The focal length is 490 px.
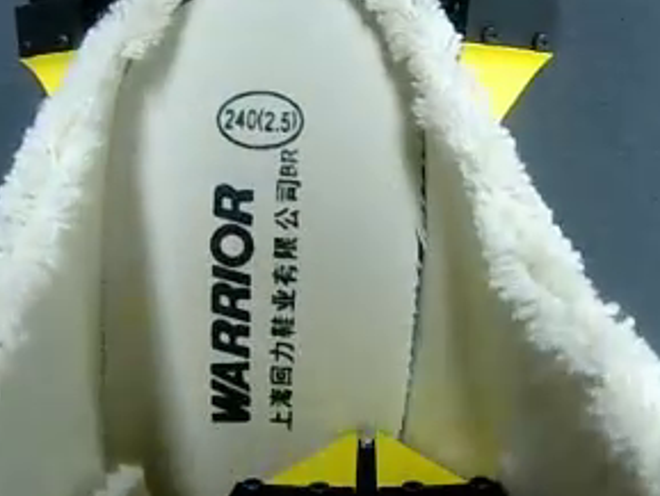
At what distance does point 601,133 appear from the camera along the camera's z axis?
0.410 ft

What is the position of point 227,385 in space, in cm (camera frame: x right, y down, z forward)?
(-2.1, 2.7, 9.4)

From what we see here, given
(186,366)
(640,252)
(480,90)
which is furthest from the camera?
(640,252)

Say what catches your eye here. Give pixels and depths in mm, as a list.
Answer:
- insole [240, 250]: 92 mm

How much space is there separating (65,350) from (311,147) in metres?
0.056

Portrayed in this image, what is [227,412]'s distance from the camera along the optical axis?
3.74 inches

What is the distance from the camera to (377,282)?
9.2cm

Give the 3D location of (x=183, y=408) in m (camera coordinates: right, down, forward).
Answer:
(-0.032, 0.034, 0.096)

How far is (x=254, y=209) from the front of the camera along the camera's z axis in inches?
3.59

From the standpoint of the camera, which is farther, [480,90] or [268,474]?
[268,474]

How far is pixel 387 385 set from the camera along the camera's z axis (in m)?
0.095

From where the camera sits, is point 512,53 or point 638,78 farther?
point 638,78

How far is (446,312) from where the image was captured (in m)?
0.087

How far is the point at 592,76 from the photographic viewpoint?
125 mm

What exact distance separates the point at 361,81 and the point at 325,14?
1.6 cm

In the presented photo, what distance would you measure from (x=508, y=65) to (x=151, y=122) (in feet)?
0.236

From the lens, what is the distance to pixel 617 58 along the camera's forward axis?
0.414 ft
